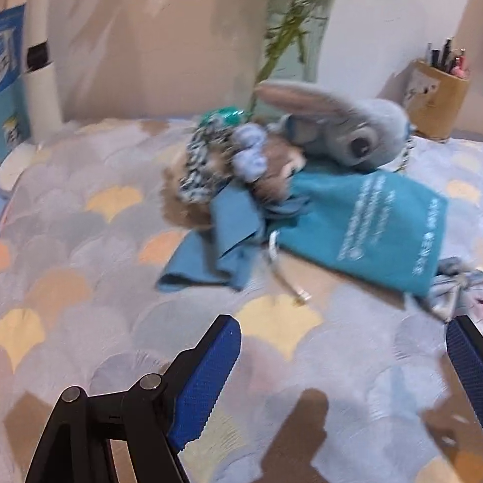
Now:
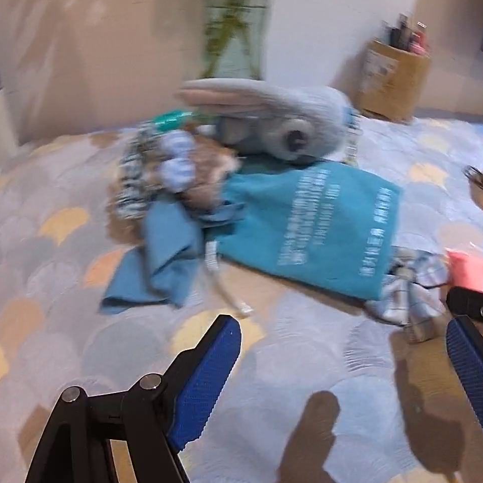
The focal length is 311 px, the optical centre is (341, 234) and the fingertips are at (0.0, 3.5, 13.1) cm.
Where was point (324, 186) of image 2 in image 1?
[382, 192]
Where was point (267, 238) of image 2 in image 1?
[327, 234]
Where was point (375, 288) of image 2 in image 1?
[425, 286]
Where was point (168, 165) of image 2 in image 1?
[242, 155]
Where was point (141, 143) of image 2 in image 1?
[207, 133]
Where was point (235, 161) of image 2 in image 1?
[301, 159]
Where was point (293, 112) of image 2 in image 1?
[361, 122]
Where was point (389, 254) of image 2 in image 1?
[438, 258]
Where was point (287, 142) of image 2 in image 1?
[351, 148]
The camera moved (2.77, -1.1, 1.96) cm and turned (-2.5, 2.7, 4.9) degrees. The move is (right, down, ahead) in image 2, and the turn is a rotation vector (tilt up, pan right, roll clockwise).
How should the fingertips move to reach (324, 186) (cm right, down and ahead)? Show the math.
Match in image 1: (382, 192)
Lens distortion: small
Without the rotation = (382, 192) rotated by (2.5, -2.7, -4.9) degrees = (363, 176)
Disparity in x = 363 - 324 = 39 px
Pixels from centre = 363 - 341 = 22 px
Depth = (focal length × move right - pixels from centre × move ahead) / disparity = (311 × 2.77 - 22 × 1.96) / 39 = (861.47 - 43.12) / 39 = 818.35 / 39 = 21.0 cm
Right of the camera = (x - centre x) × depth / focal length = (324 - 341) × 21.0 / 311 = -1.1 cm
Down from the camera = (y - centre y) × depth / focal length = (186 - 234) × 21.0 / 311 = -3.2 cm
Offset = (right, down, depth) - fingertips = (-1.1, -3.2, 21.0) - (0.0, 3.5, 13.1) = (-1.1, -6.7, 7.9) cm
If I closed now, would that point be between the fingertips? no
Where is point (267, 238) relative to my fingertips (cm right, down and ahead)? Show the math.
Match in image 1: (327, 234)
Lens distortion: small
Without the rotation = (327, 234) rotated by (2.5, -2.7, -4.9) degrees = (312, 222)
Disparity in x = 312 - 267 = 45 px
Pixels from centre = 312 - 341 = -29 px
Depth = (focal length × move right - pixels from centre × move ahead) / disparity = (311 × 2.77 - (-29) × 1.96) / 45 = (861.47 - (-56.84)) / 45 = 918.31 / 45 = 20.4 cm
Right of the camera ≈ -5.0 cm
Down from the camera ≈ 0.3 cm
Offset = (right, down, depth) - fingertips = (-5.0, 0.3, 20.4) - (0.0, 3.5, 13.1) = (-5.0, -3.2, 7.3) cm
If I closed now, would that point be between the fingertips? no
